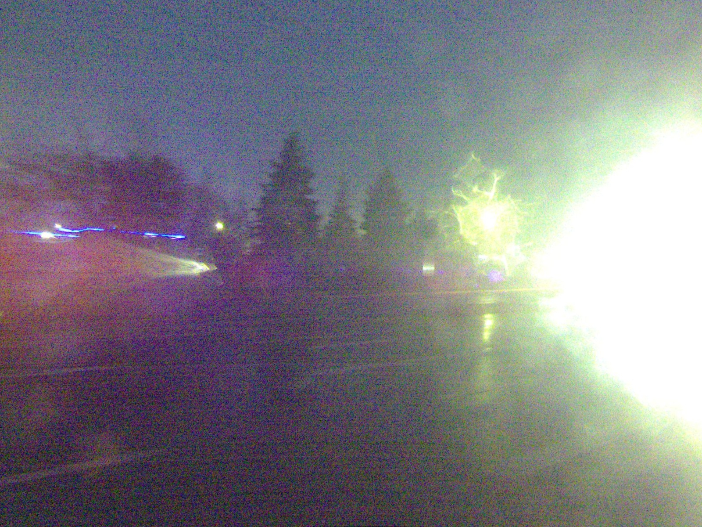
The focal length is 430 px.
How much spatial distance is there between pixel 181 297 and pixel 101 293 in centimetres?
442

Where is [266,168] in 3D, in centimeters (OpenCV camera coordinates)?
(-689, -745, 3573)

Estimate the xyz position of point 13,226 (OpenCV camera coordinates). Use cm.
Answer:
(-1526, -160, 2043)

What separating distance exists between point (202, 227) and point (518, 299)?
53.6 ft

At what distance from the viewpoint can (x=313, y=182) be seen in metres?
35.4

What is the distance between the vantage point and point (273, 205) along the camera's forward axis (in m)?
34.5

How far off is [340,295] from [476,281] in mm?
17106

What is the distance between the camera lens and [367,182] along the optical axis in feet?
135

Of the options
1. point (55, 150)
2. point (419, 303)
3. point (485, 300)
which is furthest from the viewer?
point (55, 150)

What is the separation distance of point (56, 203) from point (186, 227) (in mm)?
5540

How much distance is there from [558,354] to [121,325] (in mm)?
9355

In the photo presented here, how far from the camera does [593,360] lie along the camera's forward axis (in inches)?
263

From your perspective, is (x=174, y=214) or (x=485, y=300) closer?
(x=485, y=300)

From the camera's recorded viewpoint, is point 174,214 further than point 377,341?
Yes

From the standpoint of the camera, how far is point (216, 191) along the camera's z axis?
24.6 m

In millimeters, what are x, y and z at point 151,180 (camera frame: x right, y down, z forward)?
(-9768, -3924, 21788)

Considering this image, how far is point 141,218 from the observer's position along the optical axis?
24.1 m

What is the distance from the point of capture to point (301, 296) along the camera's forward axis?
20.9 m

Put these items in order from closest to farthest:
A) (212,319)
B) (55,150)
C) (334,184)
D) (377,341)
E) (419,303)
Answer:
(377,341) < (212,319) < (419,303) < (55,150) < (334,184)

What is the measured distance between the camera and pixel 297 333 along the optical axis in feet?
29.9

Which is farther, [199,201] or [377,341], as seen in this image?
[199,201]

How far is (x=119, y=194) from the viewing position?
21.2m

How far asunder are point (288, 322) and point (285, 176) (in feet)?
83.4
